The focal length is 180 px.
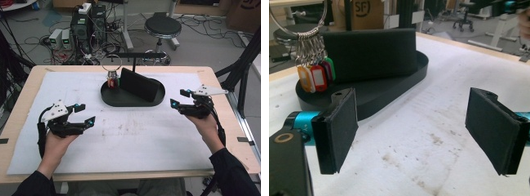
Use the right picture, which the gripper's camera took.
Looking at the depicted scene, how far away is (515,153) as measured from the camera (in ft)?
0.235

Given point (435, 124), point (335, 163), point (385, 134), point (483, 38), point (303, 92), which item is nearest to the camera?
point (335, 163)

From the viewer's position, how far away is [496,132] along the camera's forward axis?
80mm

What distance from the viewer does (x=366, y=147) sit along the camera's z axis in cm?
23.2

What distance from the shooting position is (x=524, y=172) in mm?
214

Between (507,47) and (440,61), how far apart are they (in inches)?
101.00

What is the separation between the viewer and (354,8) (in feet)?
7.513

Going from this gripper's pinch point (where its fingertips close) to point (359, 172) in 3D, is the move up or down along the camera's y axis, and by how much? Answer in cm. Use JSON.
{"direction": "down", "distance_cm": 7.8}

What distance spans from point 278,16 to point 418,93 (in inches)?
68.81

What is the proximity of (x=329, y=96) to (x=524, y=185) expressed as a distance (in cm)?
30.5

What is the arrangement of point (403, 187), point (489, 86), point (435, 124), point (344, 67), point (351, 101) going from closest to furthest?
point (351, 101), point (403, 187), point (435, 124), point (344, 67), point (489, 86)

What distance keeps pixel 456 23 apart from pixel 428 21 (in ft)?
1.783

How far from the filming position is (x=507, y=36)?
2831mm

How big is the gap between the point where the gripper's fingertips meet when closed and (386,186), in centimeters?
11.9

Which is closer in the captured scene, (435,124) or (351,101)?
(351,101)

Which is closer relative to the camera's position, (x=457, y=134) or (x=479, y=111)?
(x=479, y=111)

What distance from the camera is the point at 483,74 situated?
42.6 centimetres

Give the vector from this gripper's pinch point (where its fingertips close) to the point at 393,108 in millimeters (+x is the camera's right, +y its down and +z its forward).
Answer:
(-18, 10, 188)

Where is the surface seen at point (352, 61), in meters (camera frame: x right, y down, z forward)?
(-0.090, -0.071, 0.337)

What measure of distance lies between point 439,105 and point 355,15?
2404mm

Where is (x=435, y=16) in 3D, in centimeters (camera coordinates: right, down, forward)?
(71.8, -165.0, 359.9)

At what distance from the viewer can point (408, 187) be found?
191 millimetres

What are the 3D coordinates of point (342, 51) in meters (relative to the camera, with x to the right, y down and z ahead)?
(-0.105, -0.087, 0.325)

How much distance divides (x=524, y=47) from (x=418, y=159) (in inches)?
114.97

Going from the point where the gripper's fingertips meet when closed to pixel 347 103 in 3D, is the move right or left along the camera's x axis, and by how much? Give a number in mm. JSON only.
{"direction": "left", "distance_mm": 35}

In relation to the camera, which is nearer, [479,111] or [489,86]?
[479,111]

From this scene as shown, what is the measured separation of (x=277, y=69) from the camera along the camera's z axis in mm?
1695
